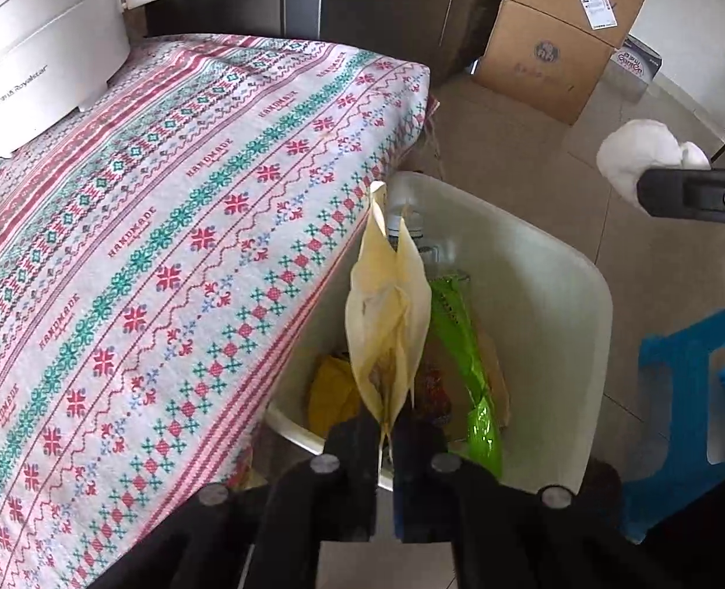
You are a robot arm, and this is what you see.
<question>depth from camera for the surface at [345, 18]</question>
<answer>15.2 inches</answer>
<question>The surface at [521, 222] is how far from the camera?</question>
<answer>10.4 inches</answer>
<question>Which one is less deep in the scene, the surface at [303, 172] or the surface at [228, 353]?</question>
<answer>The surface at [228, 353]</answer>
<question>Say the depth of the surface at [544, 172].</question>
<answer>28.3 inches</answer>
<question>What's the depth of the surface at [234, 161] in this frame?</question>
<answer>8.2 inches</answer>
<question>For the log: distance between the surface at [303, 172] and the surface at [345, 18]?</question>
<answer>14.0 inches</answer>
